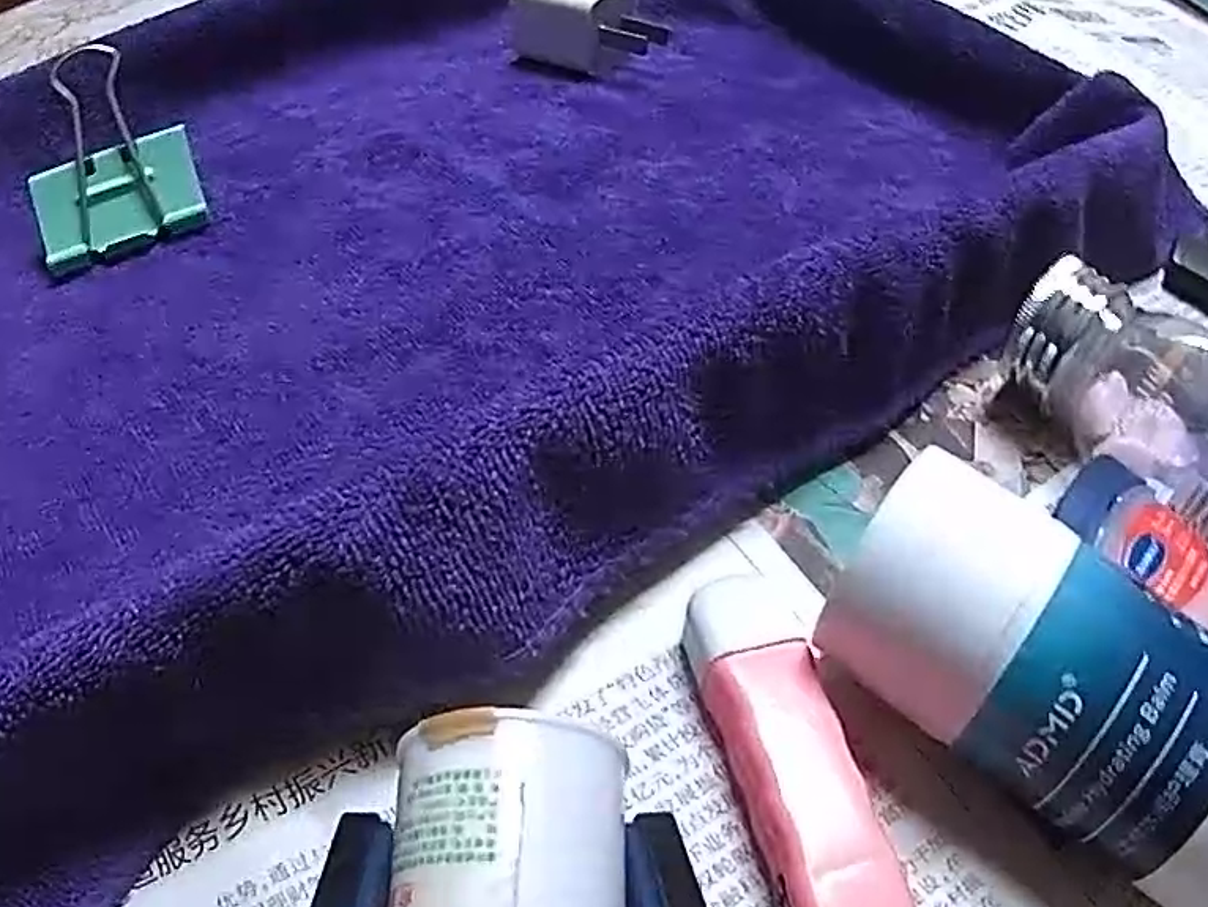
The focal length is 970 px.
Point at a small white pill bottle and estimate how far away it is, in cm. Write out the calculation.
Position in the image: (510, 865)
Endpoints: (395, 854), (623, 868)
Size in pixels = √((623 − 395)² + (868 − 854)²) = 228 px
Real size ≈ 2.5 cm
Distance = focal length × real size ÷ size in pixels = 970 × 2.5 ÷ 228 = 10.6 cm
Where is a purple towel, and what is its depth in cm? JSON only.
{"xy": [283, 385], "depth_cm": 18.1}
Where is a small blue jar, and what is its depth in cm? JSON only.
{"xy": [1150, 533], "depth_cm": 13.5}
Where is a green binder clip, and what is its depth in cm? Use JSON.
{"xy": [122, 207], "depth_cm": 20.8}
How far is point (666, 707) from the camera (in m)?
0.143
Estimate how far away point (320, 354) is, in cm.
18.6
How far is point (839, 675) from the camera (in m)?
0.143
